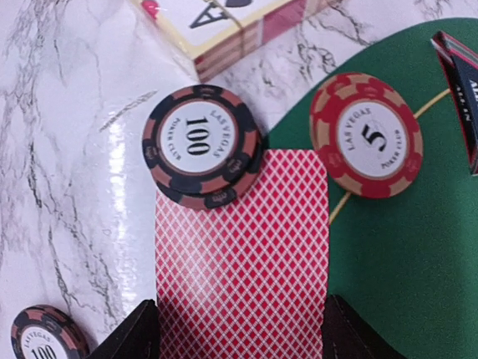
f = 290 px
Q: A horizontal scan of the image sees the red-and-white chip @ 365,129 before the red-backed card @ 242,265. At which edge, right or left, does the scan finish?
A: Left.
Q: In a frame centered on the red-backed card @ 242,265 with image x pointing right, is the x coordinate of the red-and-white chip @ 365,129 positive or negative?
A: Positive.
